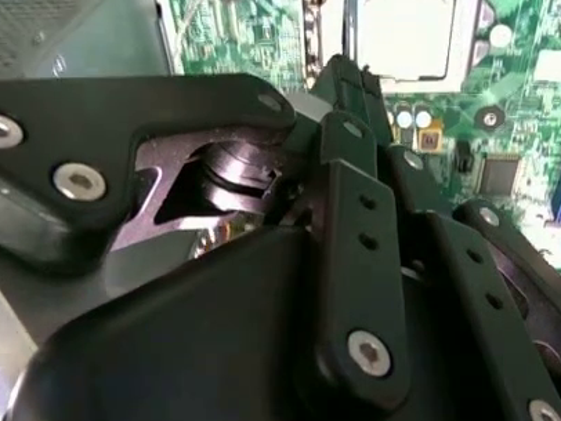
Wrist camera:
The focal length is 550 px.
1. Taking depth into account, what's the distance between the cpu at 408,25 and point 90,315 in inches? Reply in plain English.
Somewhere around 6.4 inches.
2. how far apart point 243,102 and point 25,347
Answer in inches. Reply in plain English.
I get 2.6 inches.
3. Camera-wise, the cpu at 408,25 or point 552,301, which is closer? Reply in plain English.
Point 552,301, I think.
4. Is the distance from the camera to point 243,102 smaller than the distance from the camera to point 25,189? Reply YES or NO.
NO
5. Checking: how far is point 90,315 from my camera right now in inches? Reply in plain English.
2.6 inches.
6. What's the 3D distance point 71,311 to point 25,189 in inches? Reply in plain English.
0.7 inches or so.
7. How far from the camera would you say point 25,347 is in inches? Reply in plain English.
Its depth is about 2.7 inches.
